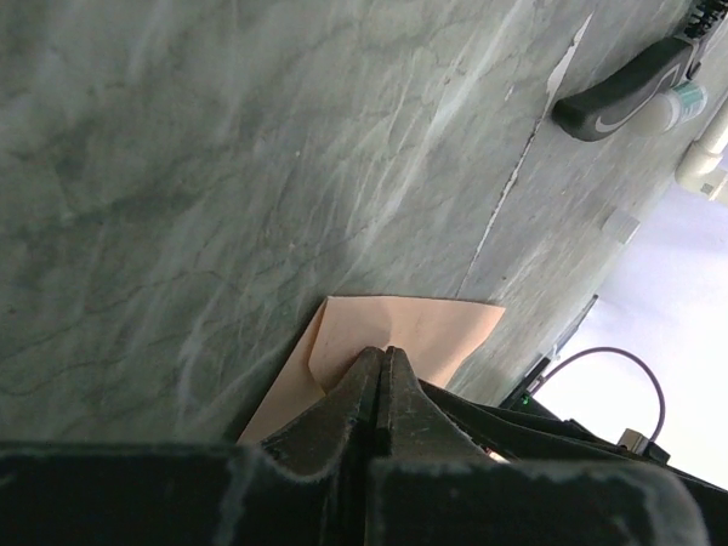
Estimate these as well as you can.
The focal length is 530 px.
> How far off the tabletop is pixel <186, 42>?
approx. 0.0 cm
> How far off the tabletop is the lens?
approx. 4.8 cm
